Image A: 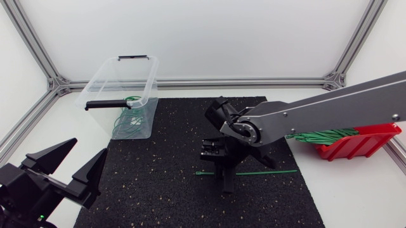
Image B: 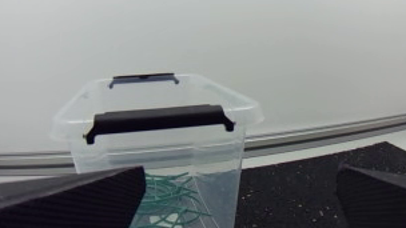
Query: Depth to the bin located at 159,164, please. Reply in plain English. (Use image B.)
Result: The bin located at 159,164 sits about 264mm away.
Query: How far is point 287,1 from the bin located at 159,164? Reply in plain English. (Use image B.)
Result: Around 535mm, point to point.
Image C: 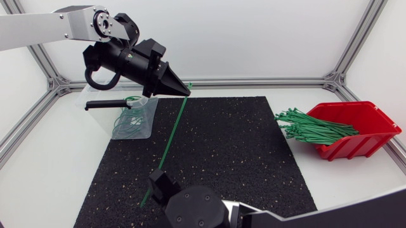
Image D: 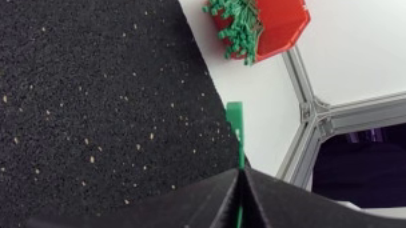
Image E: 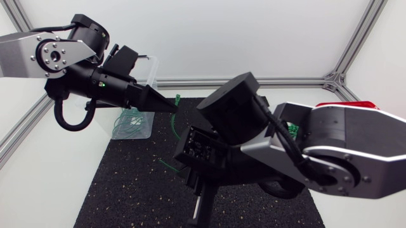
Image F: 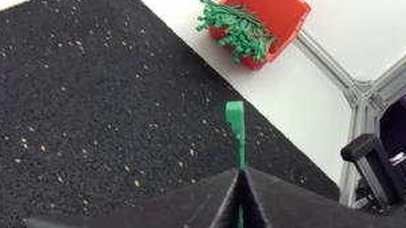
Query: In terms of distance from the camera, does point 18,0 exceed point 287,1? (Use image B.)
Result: No.
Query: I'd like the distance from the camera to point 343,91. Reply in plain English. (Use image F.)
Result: It's roughly 773mm from the lens.
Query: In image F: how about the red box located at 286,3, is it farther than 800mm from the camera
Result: No.
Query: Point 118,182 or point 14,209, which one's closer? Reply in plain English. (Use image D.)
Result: Point 14,209, I think.
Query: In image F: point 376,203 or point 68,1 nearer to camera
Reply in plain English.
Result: The closer one is point 376,203.
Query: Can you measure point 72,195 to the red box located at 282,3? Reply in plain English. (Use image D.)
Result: Looks like 572mm.
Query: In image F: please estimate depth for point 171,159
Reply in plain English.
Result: That's 370mm.
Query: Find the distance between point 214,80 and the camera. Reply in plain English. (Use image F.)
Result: About 496mm from the camera.
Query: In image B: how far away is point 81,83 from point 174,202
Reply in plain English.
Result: About 403mm apart.
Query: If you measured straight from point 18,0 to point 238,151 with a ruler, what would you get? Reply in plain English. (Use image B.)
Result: Roughly 553mm in a straight line.
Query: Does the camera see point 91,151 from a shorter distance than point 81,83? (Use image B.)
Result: Yes.
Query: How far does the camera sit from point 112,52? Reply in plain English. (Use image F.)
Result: 414mm.
